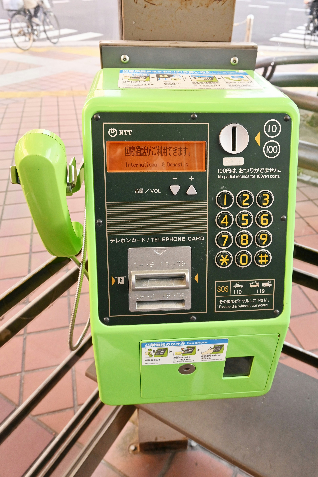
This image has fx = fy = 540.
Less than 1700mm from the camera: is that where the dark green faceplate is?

yep

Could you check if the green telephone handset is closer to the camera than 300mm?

nope

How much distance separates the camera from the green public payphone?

The camera is 730mm from the green public payphone.

